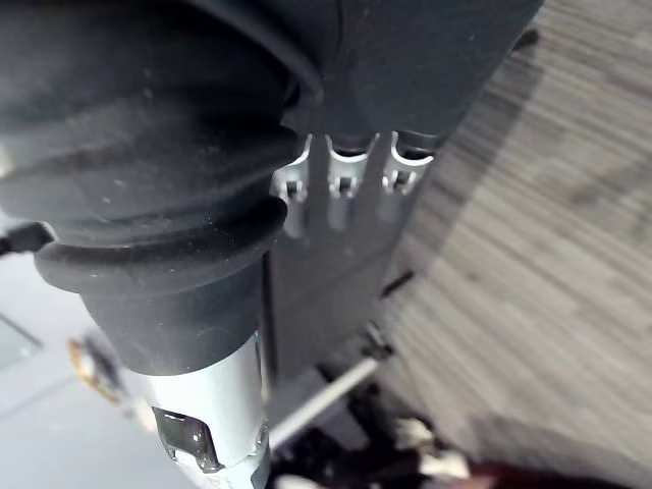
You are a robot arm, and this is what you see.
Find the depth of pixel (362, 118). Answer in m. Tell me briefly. I'd estimate 0.080 m.
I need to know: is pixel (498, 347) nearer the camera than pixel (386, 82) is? Nope
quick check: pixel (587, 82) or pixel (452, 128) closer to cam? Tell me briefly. Going with pixel (452, 128).
